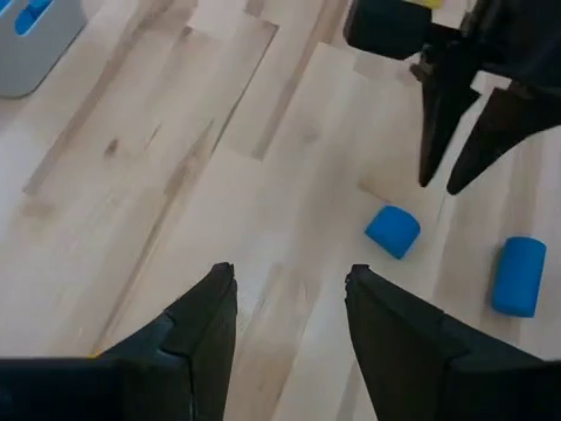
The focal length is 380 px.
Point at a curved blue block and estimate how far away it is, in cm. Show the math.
Pixel: (524, 253)
Opposite edges: (511, 315), (526, 237)
Size in pixels = √((526 − 511)² + (315 − 237)²) = 79 px
Actual size ≈ 6.6 cm
Depth = focal length × actual size ÷ size in pixels = 380 × 6.6 ÷ 79 = 31.7 cm
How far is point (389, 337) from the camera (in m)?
0.077
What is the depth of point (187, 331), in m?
0.067
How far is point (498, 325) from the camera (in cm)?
31.1
